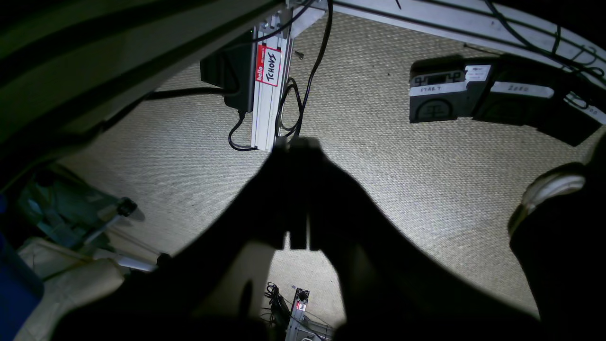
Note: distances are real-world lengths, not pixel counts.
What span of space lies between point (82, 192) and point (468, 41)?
1465mm

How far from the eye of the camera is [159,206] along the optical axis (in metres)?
1.067

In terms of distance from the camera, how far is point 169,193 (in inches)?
38.97

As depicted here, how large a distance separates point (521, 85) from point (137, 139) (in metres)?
1.010

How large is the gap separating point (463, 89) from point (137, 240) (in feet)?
4.967

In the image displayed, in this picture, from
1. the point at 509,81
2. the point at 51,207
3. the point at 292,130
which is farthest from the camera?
the point at 51,207

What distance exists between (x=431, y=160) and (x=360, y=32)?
34.4 centimetres

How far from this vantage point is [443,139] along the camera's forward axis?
23.36 inches

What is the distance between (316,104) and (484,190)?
47.4 cm

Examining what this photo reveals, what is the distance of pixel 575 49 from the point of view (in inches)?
15.44

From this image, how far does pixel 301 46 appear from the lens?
0.534 meters

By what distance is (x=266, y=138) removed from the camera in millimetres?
644

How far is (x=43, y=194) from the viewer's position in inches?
46.69

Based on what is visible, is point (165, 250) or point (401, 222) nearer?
point (401, 222)

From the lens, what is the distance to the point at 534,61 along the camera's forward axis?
17.13 inches

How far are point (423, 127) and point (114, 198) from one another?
4.021 ft

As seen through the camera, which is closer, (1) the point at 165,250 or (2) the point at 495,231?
(2) the point at 495,231

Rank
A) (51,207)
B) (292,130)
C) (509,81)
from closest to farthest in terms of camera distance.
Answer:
1. (509,81)
2. (292,130)
3. (51,207)

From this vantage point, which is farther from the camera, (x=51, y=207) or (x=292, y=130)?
(x=51, y=207)

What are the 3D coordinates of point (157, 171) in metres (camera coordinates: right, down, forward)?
(-0.518, 0.001, 0.922)

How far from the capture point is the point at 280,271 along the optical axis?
1192mm

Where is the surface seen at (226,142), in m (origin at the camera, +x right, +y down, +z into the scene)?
(-0.224, -0.082, 0.757)

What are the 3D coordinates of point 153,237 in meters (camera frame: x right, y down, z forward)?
(-0.731, 0.325, 1.262)
